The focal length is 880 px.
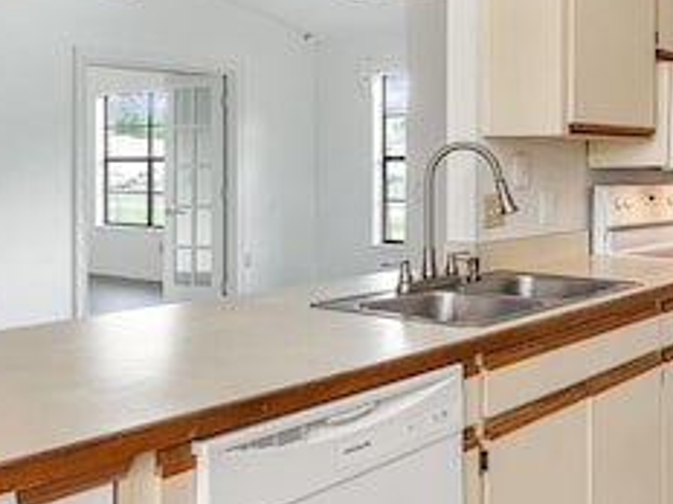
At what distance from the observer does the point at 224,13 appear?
737 cm

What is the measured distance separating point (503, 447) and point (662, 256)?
1603 mm

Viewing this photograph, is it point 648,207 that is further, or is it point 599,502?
point 648,207

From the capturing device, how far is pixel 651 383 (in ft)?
8.05

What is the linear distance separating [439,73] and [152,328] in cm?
314

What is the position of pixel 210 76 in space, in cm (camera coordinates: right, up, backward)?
(-96, 143, -749)

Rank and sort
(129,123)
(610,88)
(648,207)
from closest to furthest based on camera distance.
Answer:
(610,88) → (648,207) → (129,123)

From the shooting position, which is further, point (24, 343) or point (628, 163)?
point (628, 163)

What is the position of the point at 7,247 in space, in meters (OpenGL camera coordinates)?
(-2.00, 0.07, -6.38)

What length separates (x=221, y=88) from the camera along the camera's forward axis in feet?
24.5

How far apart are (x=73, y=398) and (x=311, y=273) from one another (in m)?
6.82

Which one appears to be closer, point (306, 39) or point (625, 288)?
point (625, 288)

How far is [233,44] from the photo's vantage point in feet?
24.5

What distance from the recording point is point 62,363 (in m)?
1.76

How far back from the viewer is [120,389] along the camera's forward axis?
5.06 ft

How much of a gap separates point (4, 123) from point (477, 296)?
4.59m

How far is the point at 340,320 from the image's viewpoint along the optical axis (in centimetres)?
210

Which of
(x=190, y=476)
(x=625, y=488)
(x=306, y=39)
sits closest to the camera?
(x=190, y=476)

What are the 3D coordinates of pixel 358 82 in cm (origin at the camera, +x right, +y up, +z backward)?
(21, 147, -775)

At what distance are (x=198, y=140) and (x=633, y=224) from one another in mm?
5007

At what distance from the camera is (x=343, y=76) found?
7.86 m

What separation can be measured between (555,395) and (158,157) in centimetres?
887

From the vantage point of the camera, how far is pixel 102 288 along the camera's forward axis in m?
9.98
